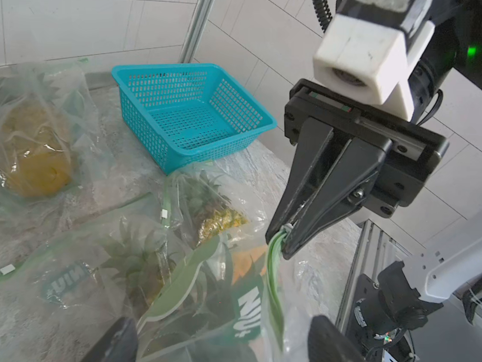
lateral move to align with the bag near (x=26, y=109): left by 10.8 inches
the bag near (x=26, y=109) forward offset from the fingertips along the gripper's pointing direction: 12.8 inches
